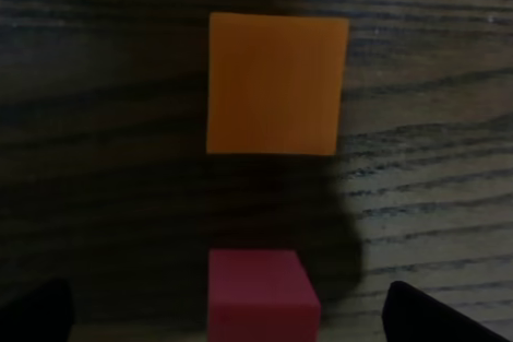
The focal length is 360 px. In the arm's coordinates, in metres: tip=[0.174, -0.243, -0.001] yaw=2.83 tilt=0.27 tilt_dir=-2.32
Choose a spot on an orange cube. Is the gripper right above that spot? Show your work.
Orange cube: pixel (277, 82)
Spot straight below the gripper: (224, 303)
Offset right in the picture ≈ 0.009 m
Offset up in the picture ≈ 0.057 m
Picture right, in the arm's axes = (cos(yaw), sin(yaw)) = (cos(2.83), sin(2.83)) = (-0.952, 0.307)
Picture up, in the arm's axes = (-sin(yaw), cos(yaw)) = (-0.307, -0.952)
Move = offset right × picture right + offset up × picture up = 0.009 × (-0.952, 0.307) + 0.057 × (-0.307, -0.952) = (-0.026, -0.052) m
Target = tip + move = (0.174, -0.243) + (-0.026, -0.052) = (0.148, -0.295) m
Length of the move = √((-0.026)² + (-0.052)²) = 0.058 m
Lined up (within 0.02 m)? 0.058 ≥ 0.02, so no
